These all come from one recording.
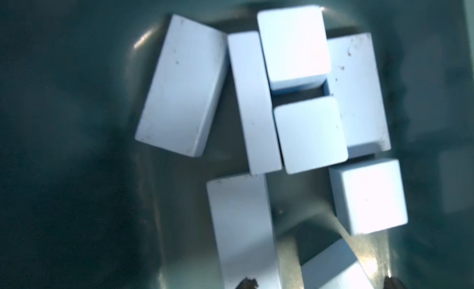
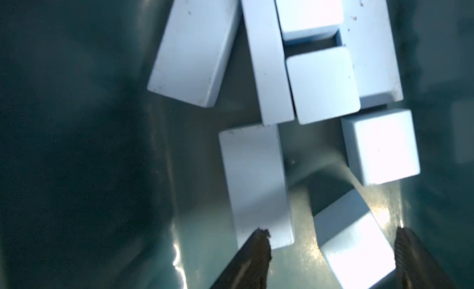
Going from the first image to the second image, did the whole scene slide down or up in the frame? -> up
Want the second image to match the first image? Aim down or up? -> up
